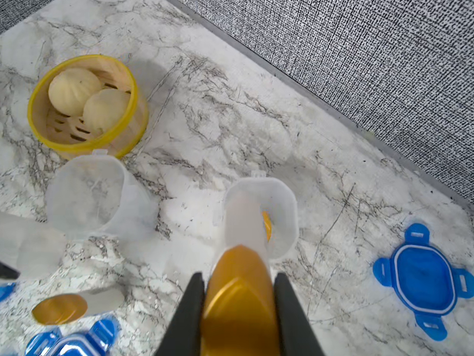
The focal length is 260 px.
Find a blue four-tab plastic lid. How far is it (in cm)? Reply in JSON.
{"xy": [420, 274], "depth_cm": 35.2}
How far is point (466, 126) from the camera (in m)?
0.345
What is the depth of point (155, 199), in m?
0.396
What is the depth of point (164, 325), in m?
0.333
